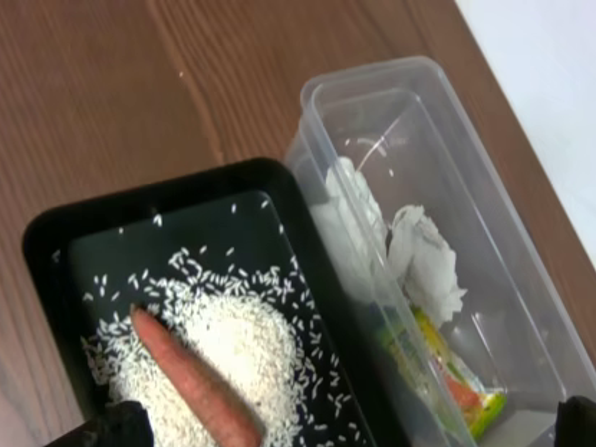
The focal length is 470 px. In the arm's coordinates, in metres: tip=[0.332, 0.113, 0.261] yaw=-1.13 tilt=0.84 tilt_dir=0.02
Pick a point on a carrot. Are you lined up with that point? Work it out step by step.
Carrot: pixel (220, 410)
Where the gripper would land if it went straight down: (191, 405)
Error right in the picture ≈ 0.018 m
Error up in the picture ≈ -0.003 m
Picture right, in the arm's axes = (cos(yaw), sin(yaw)) = (cos(-1.13), sin(-1.13)) = (0.427, -0.904)
Picture up, in the arm's axes = (-sin(yaw), cos(yaw)) = (0.904, 0.427)
Move = error right × picture right + error up × picture up = 0.018 × (0.427, -0.904) + (-0.003) × (0.904, 0.427) = (0.005, -0.018) m
Target = tip + move = (0.332, 0.113) + (0.005, -0.018) = (0.337, 0.095) m
Length of the move = √(0.005² + (-0.018)²) = 0.019 m
Lined up (within 0.02 m)? 0.019 < 0.02, so yes
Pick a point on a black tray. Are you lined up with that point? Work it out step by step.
Black tray: pixel (92, 237)
Where the gripper would land if it went straight down: (191, 405)
Error right in the picture ≈ -0.077 m
Error up in the picture ≈ 0.114 m
Picture right, in the arm's axes = (cos(yaw), sin(yaw)) = (cos(-1.13), sin(-1.13)) = (0.427, -0.904)
Picture up, in the arm's axes = (-sin(yaw), cos(yaw)) = (0.904, 0.427)
Move = error right × picture right + error up × picture up = -0.077 × (0.427, -0.904) + 0.114 × (0.904, 0.427) = (0.070, 0.118) m
Target = tip + move = (0.332, 0.113) + (0.070, 0.118) = (0.402, 0.231) m
Length of the move = √(0.070² + 0.118²) = 0.137 m
Lined up (within 0.02 m)? 0.137 ≥ 0.02, so no
